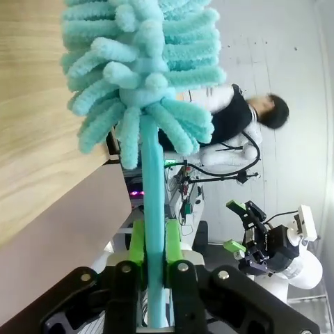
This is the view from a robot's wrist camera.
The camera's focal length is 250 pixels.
Question: Judging by depth only, is the point at (x=60, y=85) nearer to the viewer than the duster handle seen at (x=152, y=208)? Write 1 for yes and 0 for no.
Answer: 0

Question: Say the depth of the point at (x=155, y=188). No need to be exact. Reply in plain English.
Answer: In camera coordinates, the point at (x=155, y=188) has a depth of 4in.

Question: How far is the point at (x=102, y=85) from where the picture was taken? No need to be exact. Reply in plain English.
Answer: The camera is separated from the point at (x=102, y=85) by 4in.

